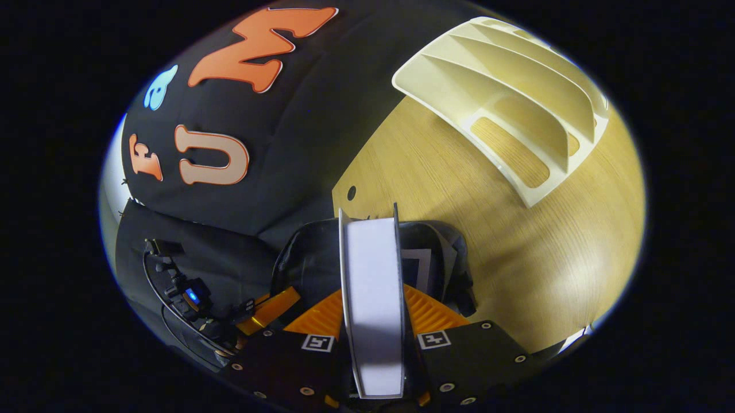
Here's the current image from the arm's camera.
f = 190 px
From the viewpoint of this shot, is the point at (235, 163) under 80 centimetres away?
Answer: Yep
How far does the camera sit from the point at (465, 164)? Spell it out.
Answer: Twenty-nine centimetres
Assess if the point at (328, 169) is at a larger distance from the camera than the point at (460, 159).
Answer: Yep
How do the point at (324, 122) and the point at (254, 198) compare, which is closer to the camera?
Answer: The point at (324, 122)
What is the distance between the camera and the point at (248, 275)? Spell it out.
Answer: Seventy-one centimetres
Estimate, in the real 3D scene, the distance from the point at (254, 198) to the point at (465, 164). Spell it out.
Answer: Eighty centimetres
